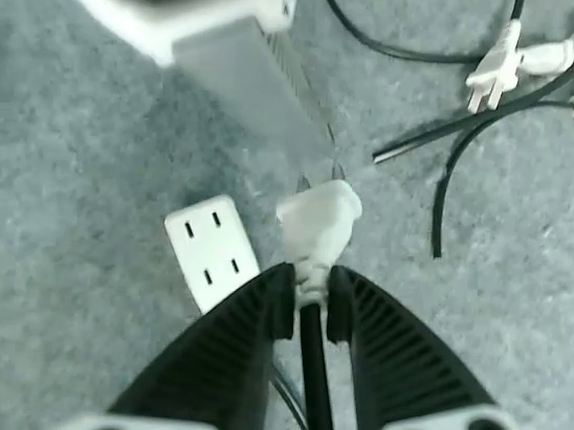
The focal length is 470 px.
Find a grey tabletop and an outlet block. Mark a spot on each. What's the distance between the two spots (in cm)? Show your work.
Grey tabletop: at (95, 148), depth ≈ 21.4 cm
Outlet block: at (208, 247), depth ≈ 20.0 cm
Offset across the image ≈ 7.0 cm
Depth offset = 21.4 - 20.0 = 1.4 cm
Distance = √(offset across the image² + depth offset²) = √(7.0² + 1.4²) = 7.1 cm
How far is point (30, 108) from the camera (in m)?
0.210
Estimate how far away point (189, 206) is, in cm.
20.3
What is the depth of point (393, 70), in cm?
24.7
